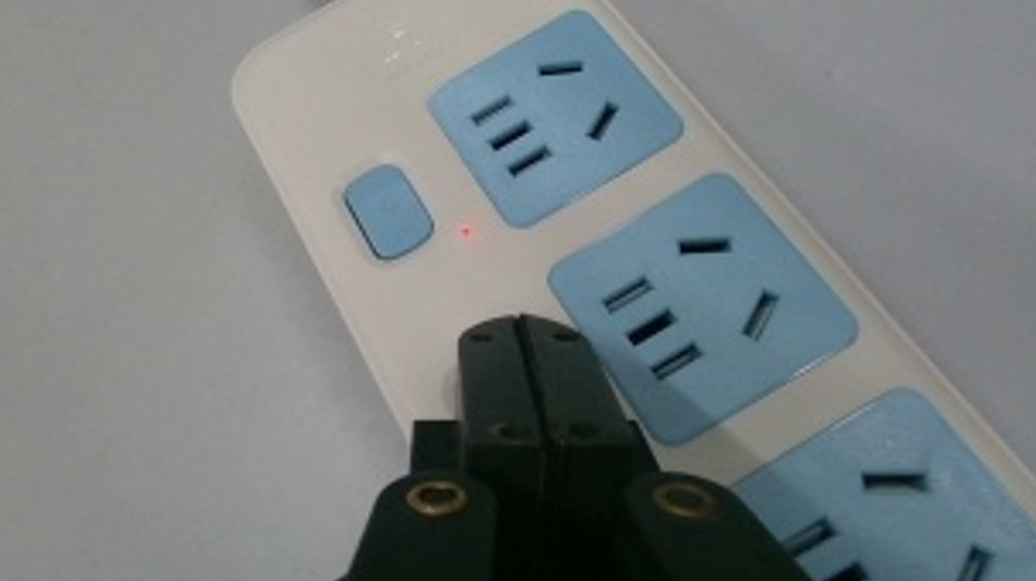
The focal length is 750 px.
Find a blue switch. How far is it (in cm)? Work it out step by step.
Pixel: (388, 213)
Edge pixels: (361, 228), (416, 194)
Apparent size = √((416 − 361)² + (228 − 194)²) = 65 px
Real size ≈ 1.1 cm
Distance = focal length × real size / apparent size = 750 × 1.1 / 65 = 12.7 cm
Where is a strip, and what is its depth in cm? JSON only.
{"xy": [606, 203], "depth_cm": 12.0}
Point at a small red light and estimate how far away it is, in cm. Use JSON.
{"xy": [466, 230], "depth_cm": 12.4}
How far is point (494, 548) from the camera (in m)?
0.063
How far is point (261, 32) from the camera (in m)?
0.187
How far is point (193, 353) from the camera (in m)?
0.160
